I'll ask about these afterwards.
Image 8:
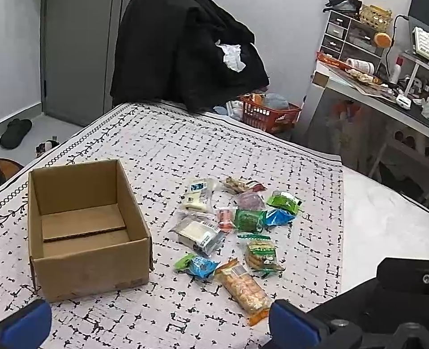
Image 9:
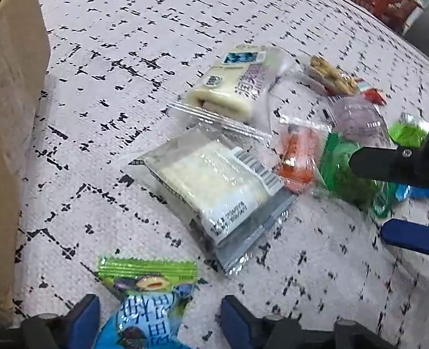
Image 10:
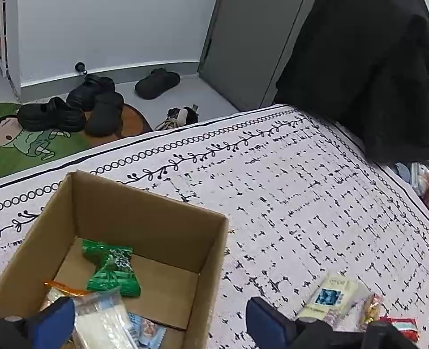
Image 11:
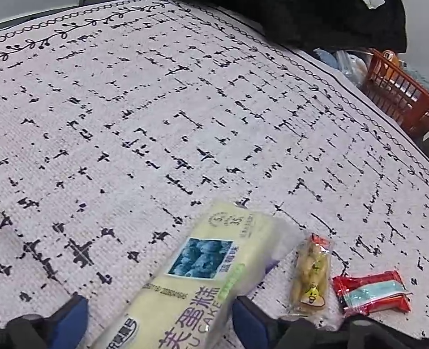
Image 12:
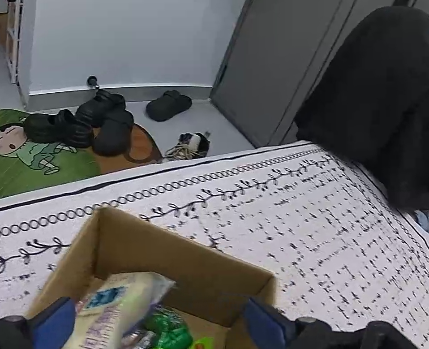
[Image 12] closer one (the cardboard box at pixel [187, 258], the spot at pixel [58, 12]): The cardboard box at pixel [187, 258]
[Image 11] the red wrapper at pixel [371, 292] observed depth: 0.185 m
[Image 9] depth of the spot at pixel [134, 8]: 0.311 m
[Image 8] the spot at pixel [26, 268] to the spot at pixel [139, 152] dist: 0.380 m
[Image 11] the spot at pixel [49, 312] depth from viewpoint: 0.134 m
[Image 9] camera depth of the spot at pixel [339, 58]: 0.342 m
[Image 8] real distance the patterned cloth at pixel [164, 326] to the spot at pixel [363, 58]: 1.052 m
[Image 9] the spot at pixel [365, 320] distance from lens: 0.165 m
